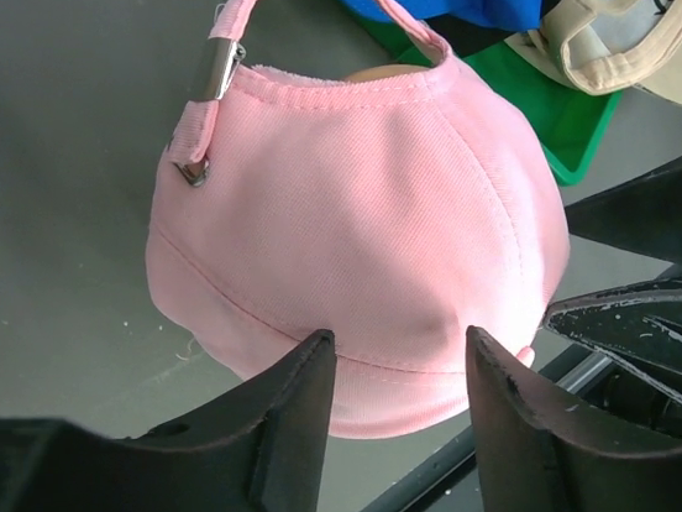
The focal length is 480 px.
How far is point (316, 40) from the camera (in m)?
0.373
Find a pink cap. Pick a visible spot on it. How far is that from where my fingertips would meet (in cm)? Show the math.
Where the fingertips would meet: pixel (398, 338), depth ≈ 14.9 cm
Pink cap: pixel (384, 213), depth ≈ 14.8 cm
Forward = object depth - fingertip depth = 14.8 - 14.9 = -0.1 cm
Right of the fingertips ≈ -0.4 cm
Down from the fingertips ≈ -3.8 cm
Distance = √(forward² + right² + down²) = √((-0.1)² + (-0.4)² + (-3.8)²) = 3.8 cm
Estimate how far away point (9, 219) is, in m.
0.286
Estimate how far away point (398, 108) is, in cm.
15.1
